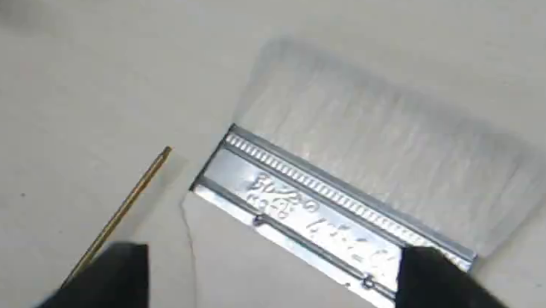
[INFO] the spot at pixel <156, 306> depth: 23.2cm
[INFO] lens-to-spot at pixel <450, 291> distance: 9.7cm
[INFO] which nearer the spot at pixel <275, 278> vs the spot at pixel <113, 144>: The spot at pixel <275, 278>
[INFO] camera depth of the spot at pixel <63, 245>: 25.2cm
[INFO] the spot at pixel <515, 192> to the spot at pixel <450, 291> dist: 12.5cm
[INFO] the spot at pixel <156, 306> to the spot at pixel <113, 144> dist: 7.0cm
